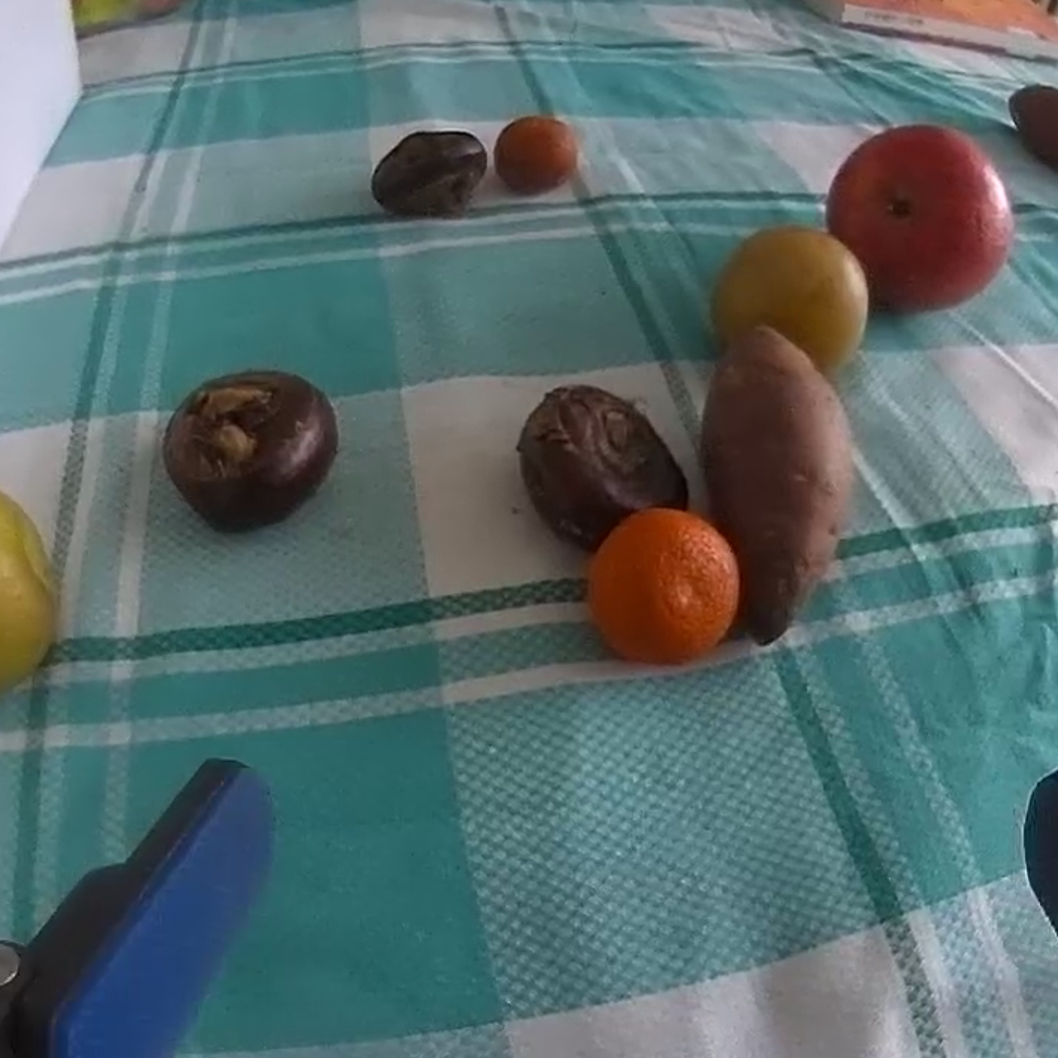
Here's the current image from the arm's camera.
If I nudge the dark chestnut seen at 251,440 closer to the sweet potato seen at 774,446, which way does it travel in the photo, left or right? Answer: Right
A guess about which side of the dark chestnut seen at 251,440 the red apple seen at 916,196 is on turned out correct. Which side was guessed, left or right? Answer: Right
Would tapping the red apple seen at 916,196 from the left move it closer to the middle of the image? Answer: No
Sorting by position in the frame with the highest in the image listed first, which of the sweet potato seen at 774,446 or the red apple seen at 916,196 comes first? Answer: The red apple
